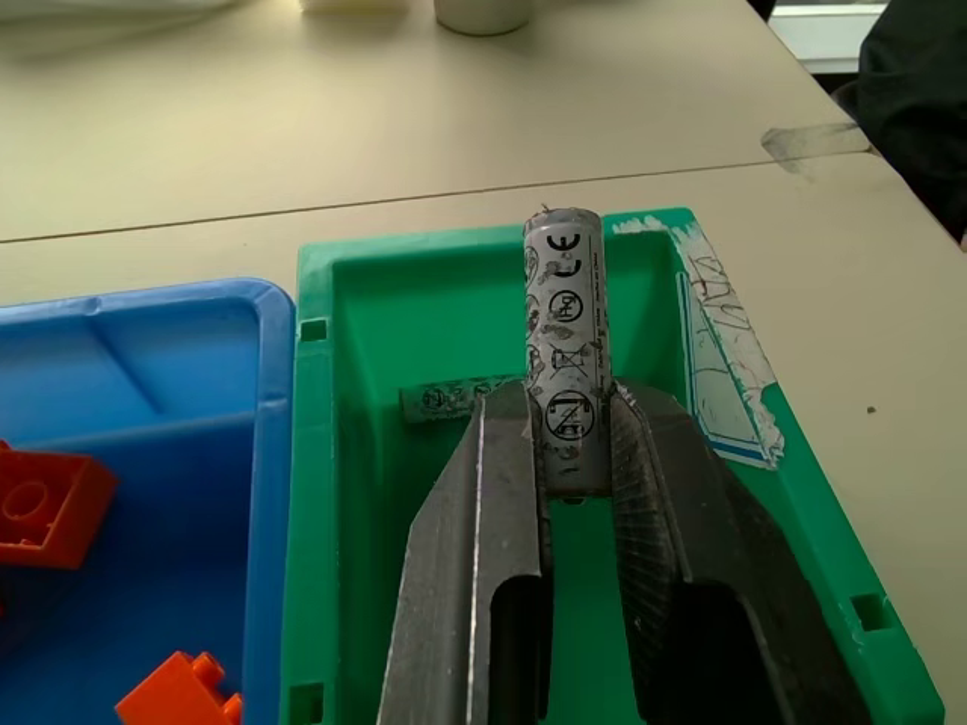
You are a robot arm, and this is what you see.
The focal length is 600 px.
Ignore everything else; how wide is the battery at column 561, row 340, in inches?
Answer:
0.5 in.
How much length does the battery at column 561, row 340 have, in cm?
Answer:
4.7 cm.
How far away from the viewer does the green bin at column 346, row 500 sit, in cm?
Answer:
13.9 cm.
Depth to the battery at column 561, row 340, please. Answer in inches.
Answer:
3.7 in.
